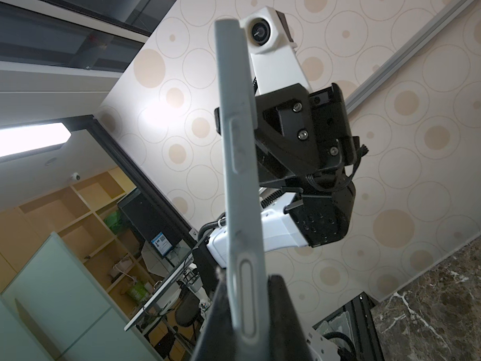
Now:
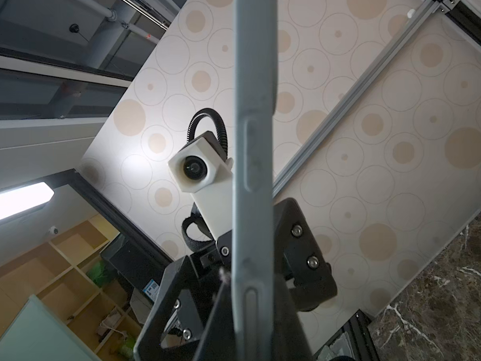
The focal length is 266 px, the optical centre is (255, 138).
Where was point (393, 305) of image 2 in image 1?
[401, 293]
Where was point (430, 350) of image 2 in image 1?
[436, 344]
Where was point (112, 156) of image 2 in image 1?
[130, 106]
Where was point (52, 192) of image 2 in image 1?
[69, 134]
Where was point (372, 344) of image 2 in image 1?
[373, 328]
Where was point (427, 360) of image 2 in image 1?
[432, 352]
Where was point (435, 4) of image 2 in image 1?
out of view
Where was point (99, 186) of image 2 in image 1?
[116, 135]
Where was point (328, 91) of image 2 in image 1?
[361, 61]
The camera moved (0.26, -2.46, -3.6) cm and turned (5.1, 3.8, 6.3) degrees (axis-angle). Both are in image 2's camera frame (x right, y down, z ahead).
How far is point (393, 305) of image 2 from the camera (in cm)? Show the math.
Match in image 1: (401, 293)
Lens distortion: small, but non-square pixels can throw off triangulation
Depth by eye ≈ 69.5 cm
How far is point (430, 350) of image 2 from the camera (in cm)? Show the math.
Match in image 1: (436, 344)
Lens distortion: small, but non-square pixels can throw off triangulation
Depth by eye ≈ 54.5 cm
